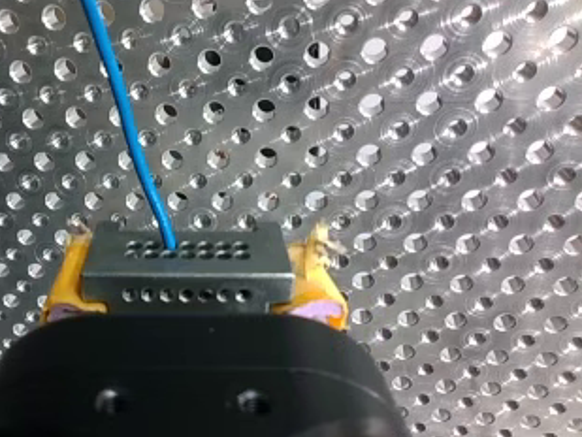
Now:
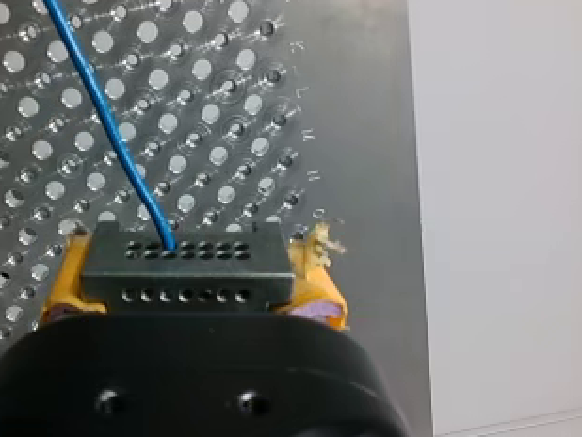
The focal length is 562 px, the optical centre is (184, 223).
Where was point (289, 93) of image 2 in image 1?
out of view
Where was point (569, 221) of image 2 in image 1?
out of view
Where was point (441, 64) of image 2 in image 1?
out of view
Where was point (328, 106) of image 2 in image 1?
out of view
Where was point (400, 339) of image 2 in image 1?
out of view
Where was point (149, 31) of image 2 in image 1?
out of view
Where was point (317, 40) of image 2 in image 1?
out of view
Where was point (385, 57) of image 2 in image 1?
out of view
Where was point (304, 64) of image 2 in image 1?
out of view
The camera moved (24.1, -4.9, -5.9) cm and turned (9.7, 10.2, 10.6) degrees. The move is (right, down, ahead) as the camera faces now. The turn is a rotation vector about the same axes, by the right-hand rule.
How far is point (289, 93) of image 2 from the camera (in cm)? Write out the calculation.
In image 1: out of view, so can't triangulate
Estimated depth ~ 25.8 cm
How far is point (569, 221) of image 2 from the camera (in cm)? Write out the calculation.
In image 1: out of view, so can't triangulate
Estimated depth ~ 45.5 cm
